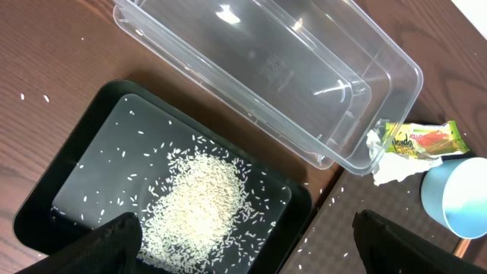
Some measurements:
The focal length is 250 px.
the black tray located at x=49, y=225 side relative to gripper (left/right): Left.
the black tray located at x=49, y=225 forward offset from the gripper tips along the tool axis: 4.9 inches.
